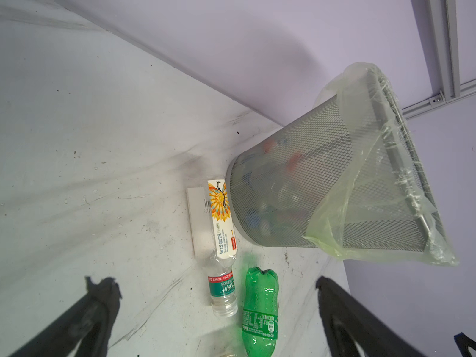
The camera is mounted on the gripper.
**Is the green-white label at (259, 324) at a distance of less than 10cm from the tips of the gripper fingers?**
No.

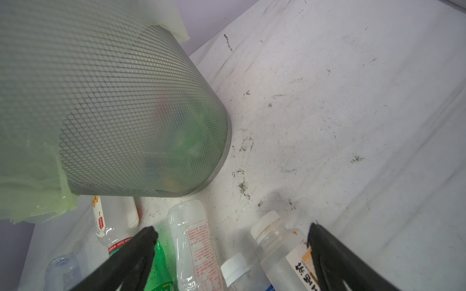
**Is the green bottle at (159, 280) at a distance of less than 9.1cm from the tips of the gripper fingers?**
No.

